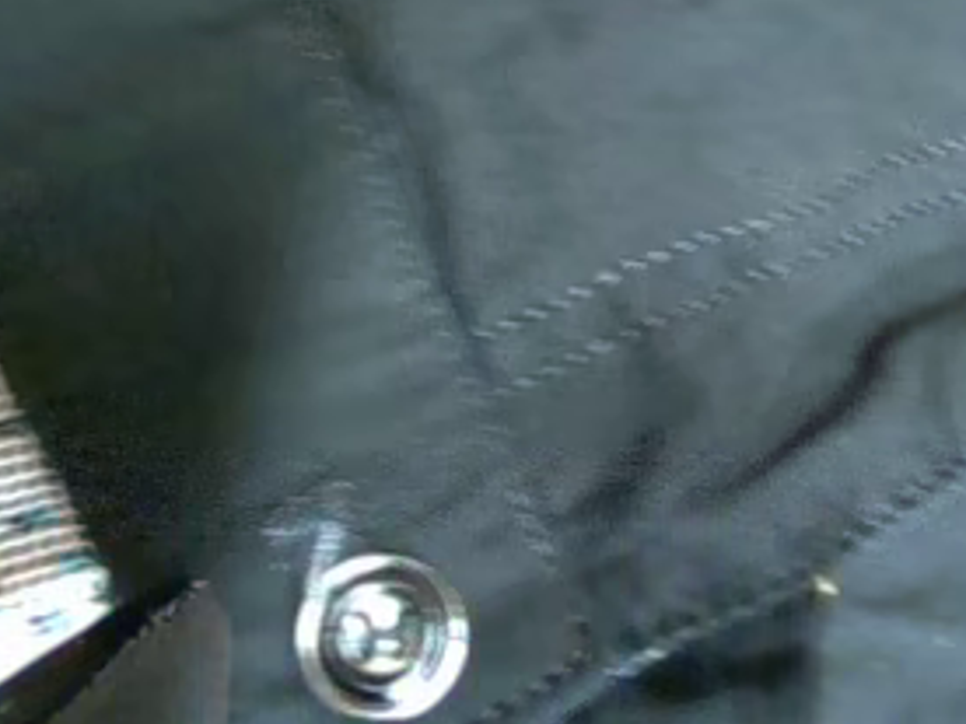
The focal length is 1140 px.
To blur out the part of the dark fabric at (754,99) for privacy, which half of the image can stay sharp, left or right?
left

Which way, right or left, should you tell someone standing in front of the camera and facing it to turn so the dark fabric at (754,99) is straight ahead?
left

